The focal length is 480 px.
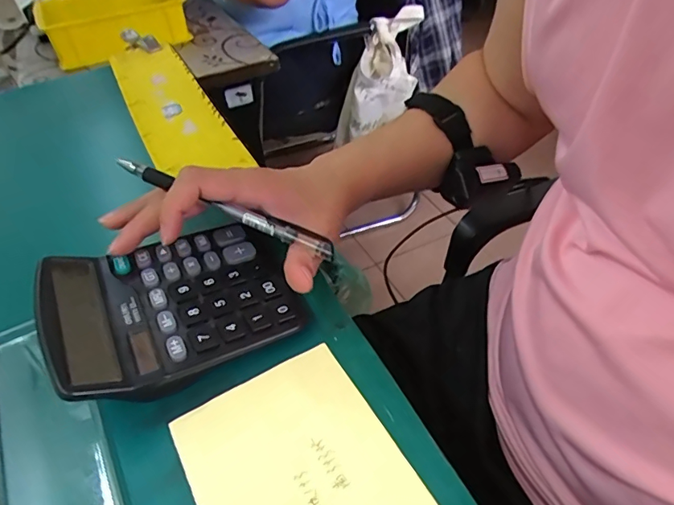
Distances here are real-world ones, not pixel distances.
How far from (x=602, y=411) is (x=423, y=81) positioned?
3.479 ft

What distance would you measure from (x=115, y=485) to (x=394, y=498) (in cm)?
14.0

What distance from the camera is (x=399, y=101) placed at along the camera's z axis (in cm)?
117.4

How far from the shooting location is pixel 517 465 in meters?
0.391

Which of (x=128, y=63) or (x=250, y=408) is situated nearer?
(x=250, y=408)

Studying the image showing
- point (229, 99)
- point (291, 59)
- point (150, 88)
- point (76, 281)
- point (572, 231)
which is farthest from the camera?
point (291, 59)

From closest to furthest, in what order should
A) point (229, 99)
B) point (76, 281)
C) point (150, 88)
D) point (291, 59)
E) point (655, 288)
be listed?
1. point (655, 288)
2. point (76, 281)
3. point (150, 88)
4. point (229, 99)
5. point (291, 59)

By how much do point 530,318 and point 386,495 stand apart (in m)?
0.173

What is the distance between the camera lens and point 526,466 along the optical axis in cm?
37.6

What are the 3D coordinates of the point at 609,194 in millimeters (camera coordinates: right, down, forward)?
(151, -32, 267)

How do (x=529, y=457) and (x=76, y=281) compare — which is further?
(x=529, y=457)

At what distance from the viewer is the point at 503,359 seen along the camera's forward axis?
40.0cm

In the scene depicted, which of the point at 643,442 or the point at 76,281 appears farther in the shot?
the point at 76,281

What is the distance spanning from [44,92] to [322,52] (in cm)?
70.7

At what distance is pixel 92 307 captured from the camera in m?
0.298

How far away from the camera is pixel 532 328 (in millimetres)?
341

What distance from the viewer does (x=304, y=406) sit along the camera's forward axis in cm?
27.9

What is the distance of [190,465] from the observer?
25.7 centimetres

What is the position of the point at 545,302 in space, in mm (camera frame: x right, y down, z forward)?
(145, 35, 334)

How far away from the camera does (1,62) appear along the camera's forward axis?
0.811 m

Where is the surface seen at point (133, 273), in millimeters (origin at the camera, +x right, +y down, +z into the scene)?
(-135, 14, 319)

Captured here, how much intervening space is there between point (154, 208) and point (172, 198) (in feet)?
0.108

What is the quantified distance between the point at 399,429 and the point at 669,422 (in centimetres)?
14.9
